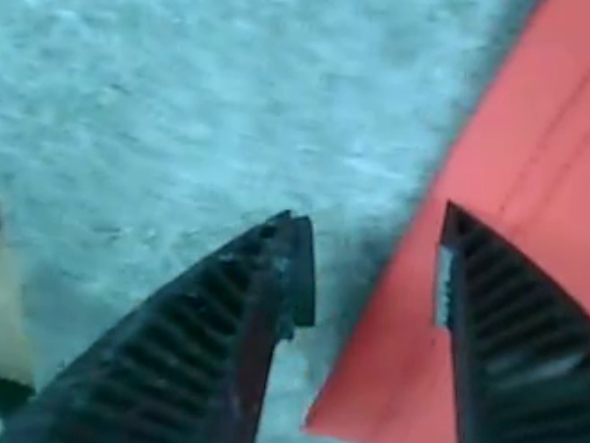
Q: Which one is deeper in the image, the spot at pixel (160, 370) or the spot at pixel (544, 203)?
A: the spot at pixel (544, 203)
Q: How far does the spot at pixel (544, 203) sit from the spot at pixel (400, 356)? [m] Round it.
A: roughly 0.04 meters
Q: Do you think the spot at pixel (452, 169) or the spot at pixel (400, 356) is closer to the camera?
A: the spot at pixel (452, 169)
